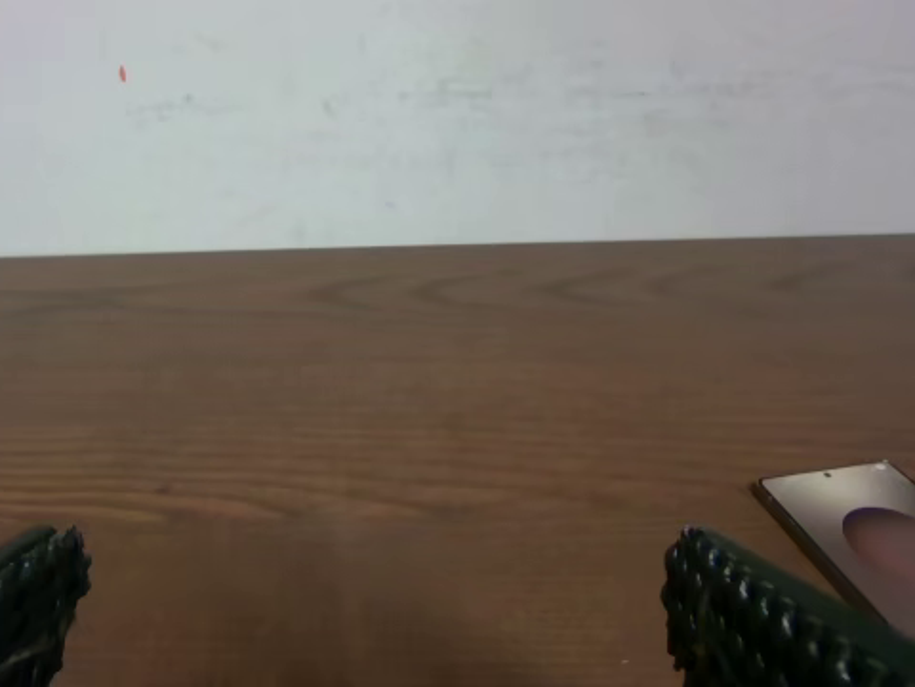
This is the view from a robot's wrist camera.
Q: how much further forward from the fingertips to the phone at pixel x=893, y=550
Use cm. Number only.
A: 14.0
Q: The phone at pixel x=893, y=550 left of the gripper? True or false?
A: false
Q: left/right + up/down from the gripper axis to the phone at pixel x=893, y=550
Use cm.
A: 23.7 to the right, 13.6 down
